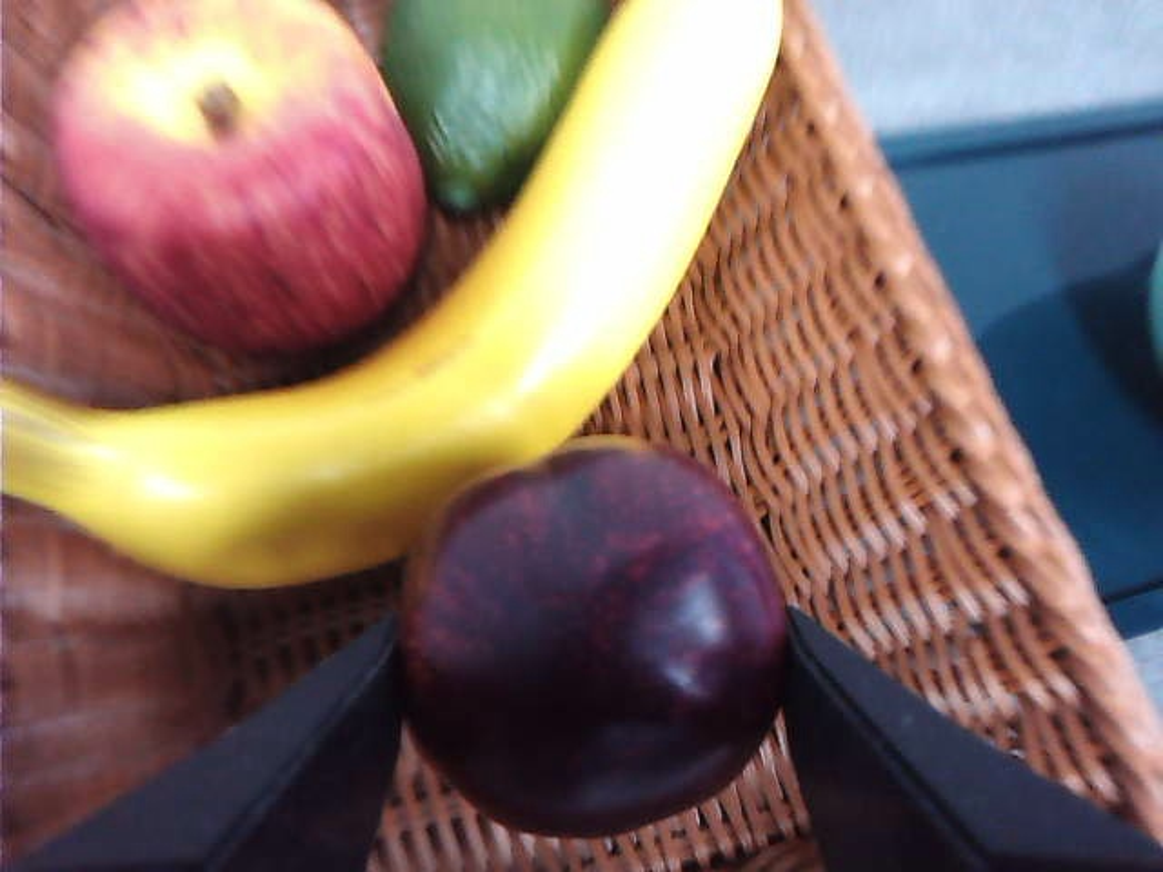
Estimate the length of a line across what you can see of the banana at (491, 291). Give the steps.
Actual size ≈ 15.4 cm
Edge pixels: (94, 535), (746, 135)
Apparent size = √((746 − 94)² + (535 − 135)²) = 765 px
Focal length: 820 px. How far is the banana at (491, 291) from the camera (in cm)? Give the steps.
Distance from the camera = focal length × actual size / apparent size = 820 × 15.4 / 765 = 16.5 cm
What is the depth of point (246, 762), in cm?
8.2
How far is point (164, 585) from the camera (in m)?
0.169
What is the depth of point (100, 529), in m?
0.143
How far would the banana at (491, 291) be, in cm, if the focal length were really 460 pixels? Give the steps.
Distance from the camera = focal length × actual size / apparent size = 460 × 15.4 / 765 = 9.3 cm
